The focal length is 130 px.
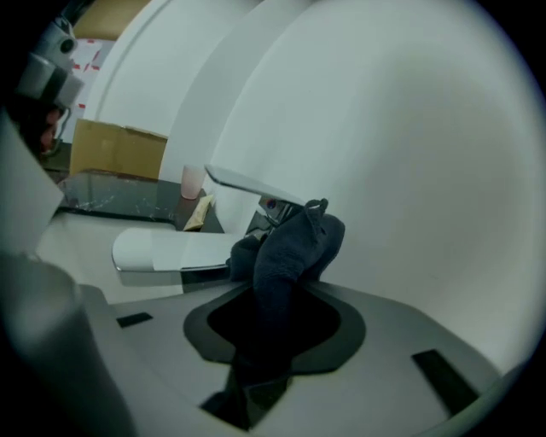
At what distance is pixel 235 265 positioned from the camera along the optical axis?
0.331ft

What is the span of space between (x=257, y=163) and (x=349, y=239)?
243mm

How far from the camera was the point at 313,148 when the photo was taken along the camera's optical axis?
0.18 m

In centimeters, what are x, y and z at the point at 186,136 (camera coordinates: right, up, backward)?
(-35.2, 32.0, -41.2)

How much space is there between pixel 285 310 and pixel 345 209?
0.13 metres

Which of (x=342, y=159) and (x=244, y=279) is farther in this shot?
(x=342, y=159)

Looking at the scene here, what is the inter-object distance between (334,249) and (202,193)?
0.54m

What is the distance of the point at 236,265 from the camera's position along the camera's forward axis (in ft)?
0.33

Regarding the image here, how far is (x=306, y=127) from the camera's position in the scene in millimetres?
195

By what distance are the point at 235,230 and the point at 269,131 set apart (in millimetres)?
251

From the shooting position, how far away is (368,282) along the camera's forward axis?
0.12 metres

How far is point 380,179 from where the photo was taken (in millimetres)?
119

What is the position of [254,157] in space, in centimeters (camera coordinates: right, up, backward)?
(-4.6, 14.1, -29.2)

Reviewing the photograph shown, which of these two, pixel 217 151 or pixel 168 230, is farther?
pixel 217 151

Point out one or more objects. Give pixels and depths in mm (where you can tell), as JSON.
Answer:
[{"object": "dark cloth", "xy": [296, 244], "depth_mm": 94}, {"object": "faucet", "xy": [171, 248]}]

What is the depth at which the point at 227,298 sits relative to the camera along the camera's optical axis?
0.217 ft

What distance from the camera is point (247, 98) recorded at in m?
0.37

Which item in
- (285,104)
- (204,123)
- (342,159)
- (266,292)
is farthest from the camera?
(204,123)
